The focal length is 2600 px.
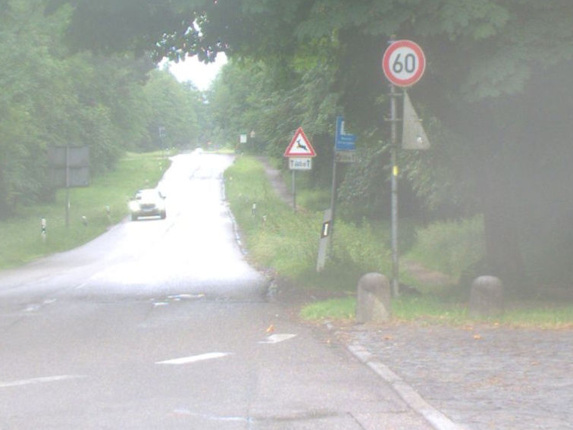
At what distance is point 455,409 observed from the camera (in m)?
17.1

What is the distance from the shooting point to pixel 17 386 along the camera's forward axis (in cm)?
1957

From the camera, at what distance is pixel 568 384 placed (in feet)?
62.9

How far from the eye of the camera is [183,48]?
44.1 m

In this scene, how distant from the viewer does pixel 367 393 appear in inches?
733

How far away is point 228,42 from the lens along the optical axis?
41.0 m

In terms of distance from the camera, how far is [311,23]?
3814 centimetres

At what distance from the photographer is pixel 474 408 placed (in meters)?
17.5
